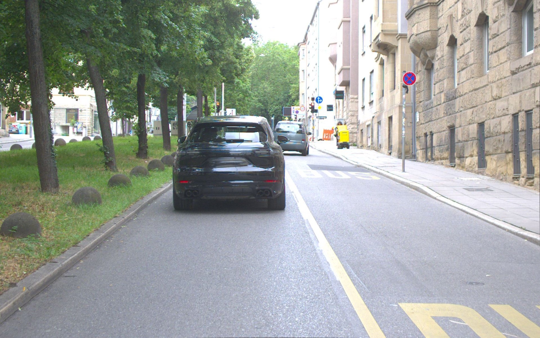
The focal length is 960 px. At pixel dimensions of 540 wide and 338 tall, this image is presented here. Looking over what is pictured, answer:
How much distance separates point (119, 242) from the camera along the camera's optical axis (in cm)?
1286

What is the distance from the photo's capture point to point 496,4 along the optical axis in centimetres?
2579

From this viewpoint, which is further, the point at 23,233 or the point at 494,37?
the point at 494,37

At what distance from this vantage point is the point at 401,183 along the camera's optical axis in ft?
82.1

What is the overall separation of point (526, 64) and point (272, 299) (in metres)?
15.6

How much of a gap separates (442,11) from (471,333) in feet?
86.8

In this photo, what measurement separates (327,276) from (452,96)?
873 inches

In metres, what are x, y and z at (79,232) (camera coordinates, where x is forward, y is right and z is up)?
(12.06, -2.36, -0.84)

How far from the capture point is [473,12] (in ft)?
93.2

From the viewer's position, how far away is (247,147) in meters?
15.7

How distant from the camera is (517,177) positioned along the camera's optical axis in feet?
77.6

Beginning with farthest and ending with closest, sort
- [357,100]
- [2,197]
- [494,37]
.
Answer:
[357,100]
[494,37]
[2,197]

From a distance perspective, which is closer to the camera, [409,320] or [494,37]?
[409,320]

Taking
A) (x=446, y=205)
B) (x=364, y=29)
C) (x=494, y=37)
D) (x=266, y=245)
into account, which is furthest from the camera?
(x=364, y=29)

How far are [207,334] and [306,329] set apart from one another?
0.80 metres

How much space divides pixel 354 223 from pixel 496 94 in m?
11.8

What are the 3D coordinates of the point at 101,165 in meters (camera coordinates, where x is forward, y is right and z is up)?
(26.10, -4.50, -0.01)

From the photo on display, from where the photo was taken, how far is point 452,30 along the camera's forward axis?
1245 inches

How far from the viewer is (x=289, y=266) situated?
10955mm

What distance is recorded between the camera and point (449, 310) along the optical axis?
8384 mm

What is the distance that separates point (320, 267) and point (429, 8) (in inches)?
947

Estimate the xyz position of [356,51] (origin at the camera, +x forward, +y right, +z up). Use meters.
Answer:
(64.86, 5.97, 7.60)

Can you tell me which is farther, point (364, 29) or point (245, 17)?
point (364, 29)
